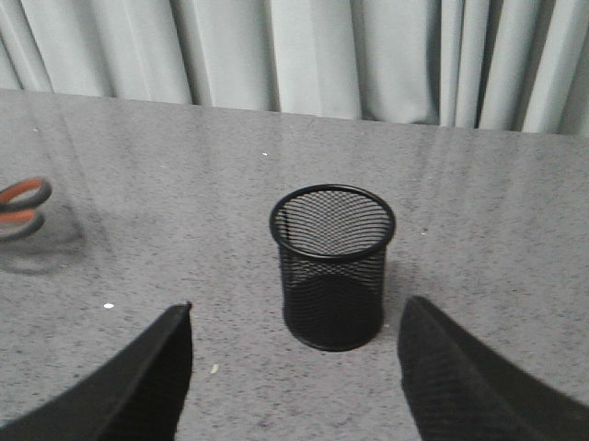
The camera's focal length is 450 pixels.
Along the gripper's pointing direction, would the bucket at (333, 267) lie beyond a 380 millimeters advance? Reply YES or NO. NO
